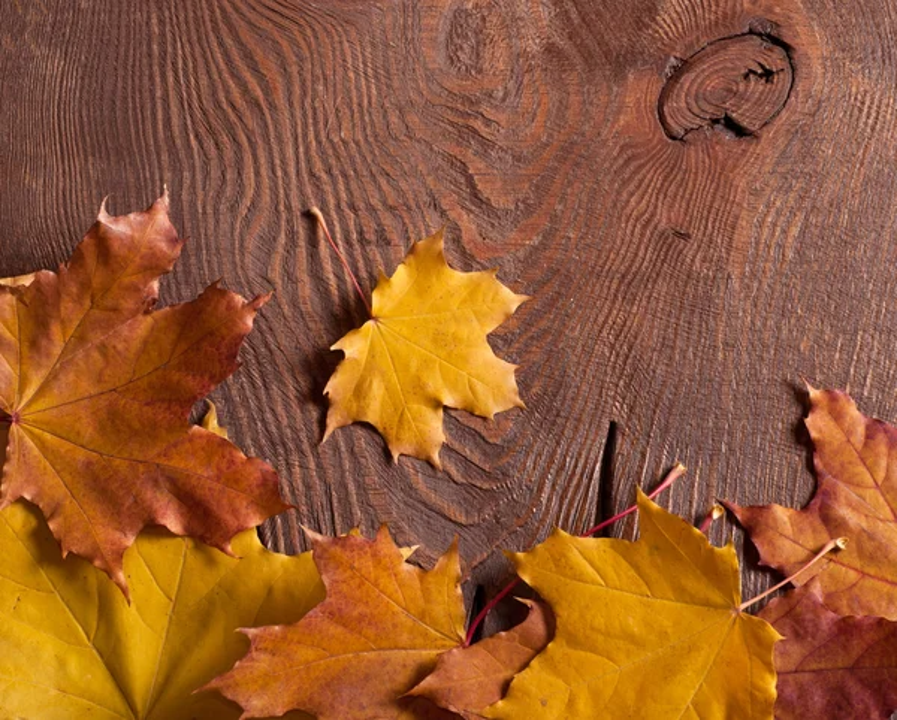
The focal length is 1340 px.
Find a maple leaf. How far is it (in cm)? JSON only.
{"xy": [423, 353], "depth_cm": 44.2}
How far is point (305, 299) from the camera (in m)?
0.455
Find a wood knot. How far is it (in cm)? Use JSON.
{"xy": [727, 87], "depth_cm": 45.7}
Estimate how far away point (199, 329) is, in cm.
42.1
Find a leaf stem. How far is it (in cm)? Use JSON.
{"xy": [586, 534], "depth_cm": 44.8}
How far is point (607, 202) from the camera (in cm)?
46.0
